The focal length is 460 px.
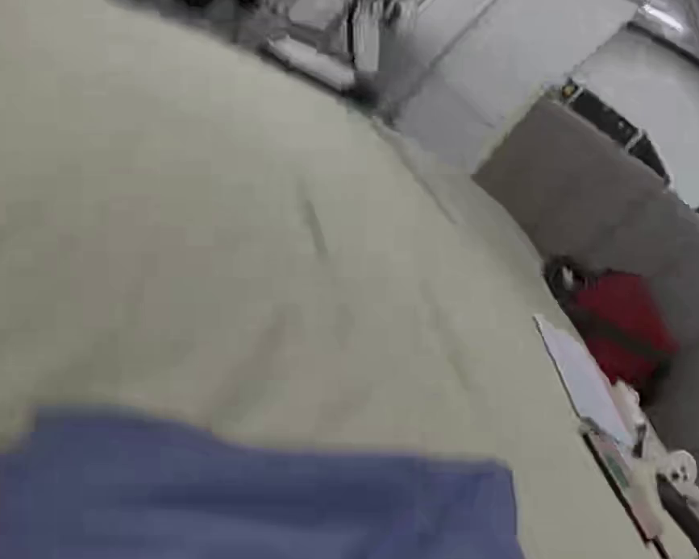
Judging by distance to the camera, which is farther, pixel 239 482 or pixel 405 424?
pixel 405 424

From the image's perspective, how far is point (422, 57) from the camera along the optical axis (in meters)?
3.380

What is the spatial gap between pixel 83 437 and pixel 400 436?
195 millimetres

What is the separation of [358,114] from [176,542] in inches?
36.90

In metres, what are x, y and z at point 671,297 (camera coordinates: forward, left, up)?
(0.765, -0.634, -0.007)

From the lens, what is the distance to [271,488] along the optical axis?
0.647ft

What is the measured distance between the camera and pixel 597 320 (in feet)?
2.444

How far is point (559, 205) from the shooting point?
103.7 centimetres

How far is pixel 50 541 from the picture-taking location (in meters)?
0.122

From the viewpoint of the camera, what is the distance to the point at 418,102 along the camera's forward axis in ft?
10.787

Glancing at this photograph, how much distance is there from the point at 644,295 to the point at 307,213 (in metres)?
0.674

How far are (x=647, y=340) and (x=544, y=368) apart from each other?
11.59 inches

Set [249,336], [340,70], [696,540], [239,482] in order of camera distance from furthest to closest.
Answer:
[340,70] > [696,540] > [249,336] > [239,482]

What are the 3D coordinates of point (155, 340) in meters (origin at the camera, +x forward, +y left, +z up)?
(0.224, 0.101, -0.027)

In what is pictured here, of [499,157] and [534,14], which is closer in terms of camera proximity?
[499,157]

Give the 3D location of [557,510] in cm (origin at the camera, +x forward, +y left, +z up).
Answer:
(33.4, -18.0, -19.8)

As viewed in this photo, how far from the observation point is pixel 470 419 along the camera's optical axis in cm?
35.4

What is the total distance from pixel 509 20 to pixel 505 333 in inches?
122.77

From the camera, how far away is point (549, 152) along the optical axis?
111.1 centimetres

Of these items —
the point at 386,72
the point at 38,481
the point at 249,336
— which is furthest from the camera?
the point at 386,72

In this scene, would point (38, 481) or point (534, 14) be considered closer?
point (38, 481)

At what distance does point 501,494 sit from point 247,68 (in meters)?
0.751

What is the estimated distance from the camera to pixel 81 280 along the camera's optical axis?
222 millimetres
